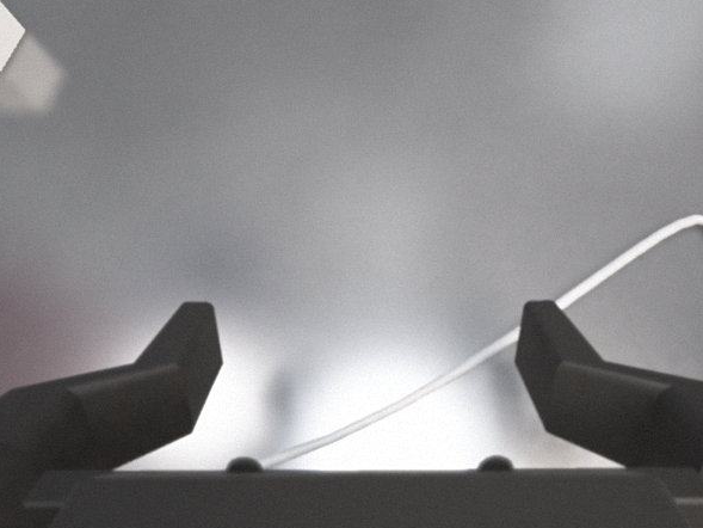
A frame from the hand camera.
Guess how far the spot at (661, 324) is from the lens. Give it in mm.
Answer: 130
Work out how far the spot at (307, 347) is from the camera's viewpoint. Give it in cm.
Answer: 14.1
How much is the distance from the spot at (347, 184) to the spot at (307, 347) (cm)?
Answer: 5.8
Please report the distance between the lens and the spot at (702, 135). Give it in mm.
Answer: 154
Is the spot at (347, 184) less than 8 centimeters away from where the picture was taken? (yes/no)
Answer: no
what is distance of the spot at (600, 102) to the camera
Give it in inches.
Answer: 6.5
